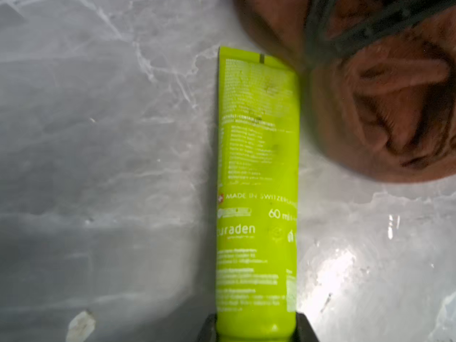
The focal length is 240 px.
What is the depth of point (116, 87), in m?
0.112
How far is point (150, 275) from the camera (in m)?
0.099
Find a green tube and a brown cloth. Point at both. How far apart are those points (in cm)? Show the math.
Green tube: at (259, 84), depth ~ 11.7 cm
Brown cloth: at (410, 122), depth ~ 12.8 cm
Offset in the image plane ~ 8.1 cm
Depth offset = 12.8 - 11.7 = 1.1 cm
Straight-line distance = sqrt(offset in the image plane**2 + depth offset**2) = sqrt(8.1**2 + 1.1**2) = 8.2 cm
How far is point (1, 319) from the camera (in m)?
0.085
